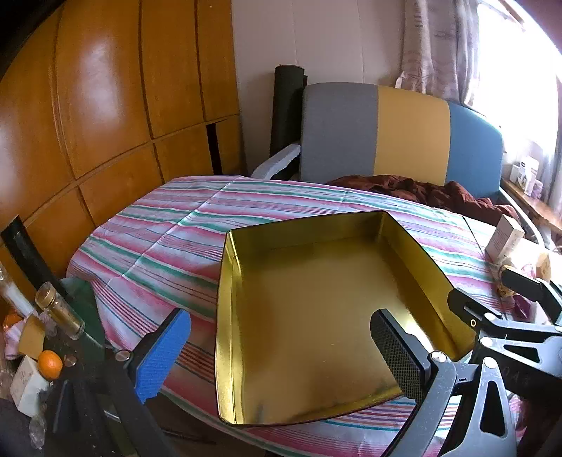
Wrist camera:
1. Please give distance of the gold tin at (316, 316) from pixel (294, 220).
15.5 centimetres
2. What's the straight distance from pixel (161, 148) over to pixel (210, 77)?
54.7 centimetres
3. Of the gold tin at (316, 316) and pixel (161, 148), which sits deeper in the scene?
pixel (161, 148)
